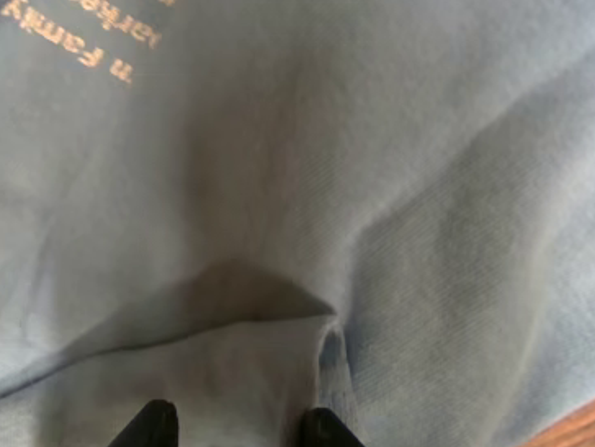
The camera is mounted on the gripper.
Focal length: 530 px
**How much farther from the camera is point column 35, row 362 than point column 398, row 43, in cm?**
My estimate is 2.2 centimeters.

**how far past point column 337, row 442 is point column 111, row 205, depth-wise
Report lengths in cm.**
Roughly 3.3 centimeters.

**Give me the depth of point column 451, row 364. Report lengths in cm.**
It's roughly 11.7 centimeters from the lens.

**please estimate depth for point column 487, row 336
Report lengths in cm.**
The camera is 11.5 centimeters from point column 487, row 336.

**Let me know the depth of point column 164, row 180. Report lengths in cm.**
It's roughly 10.7 centimeters from the lens.

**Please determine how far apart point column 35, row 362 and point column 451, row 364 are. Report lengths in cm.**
~9.6 centimeters

